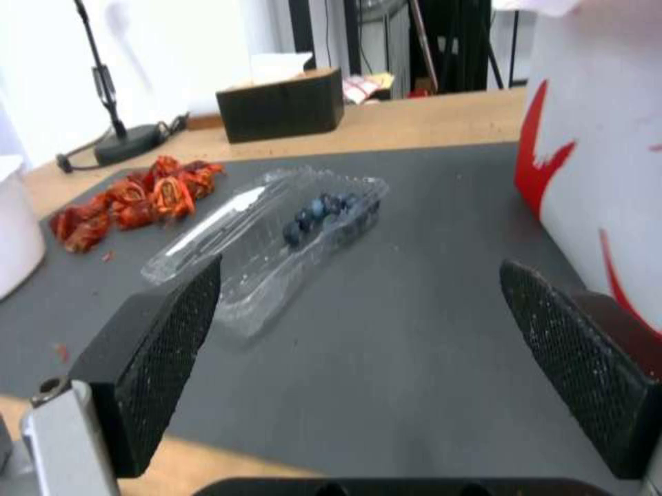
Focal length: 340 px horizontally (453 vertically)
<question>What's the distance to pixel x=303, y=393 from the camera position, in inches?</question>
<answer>Approx. 8.9 in</answer>
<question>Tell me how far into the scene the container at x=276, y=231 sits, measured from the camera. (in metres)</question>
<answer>Approx. 0.388 m</answer>
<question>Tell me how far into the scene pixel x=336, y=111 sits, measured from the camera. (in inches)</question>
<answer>Approx. 24.8 in</answer>
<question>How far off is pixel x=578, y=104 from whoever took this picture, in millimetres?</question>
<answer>Approx. 213 mm</answer>
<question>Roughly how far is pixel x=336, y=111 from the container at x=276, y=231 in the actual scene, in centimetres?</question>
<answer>Approx. 31.0 cm</answer>
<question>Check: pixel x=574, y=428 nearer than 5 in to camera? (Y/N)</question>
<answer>N</answer>
